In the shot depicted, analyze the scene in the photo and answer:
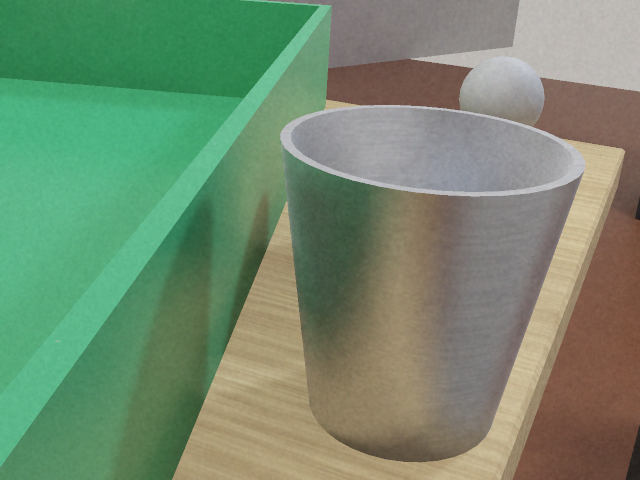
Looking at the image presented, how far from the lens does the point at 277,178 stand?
15.33 inches

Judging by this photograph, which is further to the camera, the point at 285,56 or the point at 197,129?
the point at 197,129

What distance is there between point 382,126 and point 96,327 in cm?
14.2

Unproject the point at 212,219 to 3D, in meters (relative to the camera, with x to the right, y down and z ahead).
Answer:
(-0.033, -0.006, 0.250)

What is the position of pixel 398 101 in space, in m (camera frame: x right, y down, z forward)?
(0.368, -0.650, 3.826)

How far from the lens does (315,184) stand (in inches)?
8.28

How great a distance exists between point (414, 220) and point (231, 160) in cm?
9.2

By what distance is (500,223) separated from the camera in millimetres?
201

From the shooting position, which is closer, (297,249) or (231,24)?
(297,249)

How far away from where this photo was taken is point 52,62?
627mm

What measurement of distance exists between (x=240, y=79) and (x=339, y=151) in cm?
37.0

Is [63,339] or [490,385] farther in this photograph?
[490,385]

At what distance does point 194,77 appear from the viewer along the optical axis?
620mm

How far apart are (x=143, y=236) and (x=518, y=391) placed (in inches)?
5.83

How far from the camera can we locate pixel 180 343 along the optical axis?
22.3 centimetres

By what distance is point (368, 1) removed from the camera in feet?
14.603

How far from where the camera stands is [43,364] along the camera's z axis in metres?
0.144
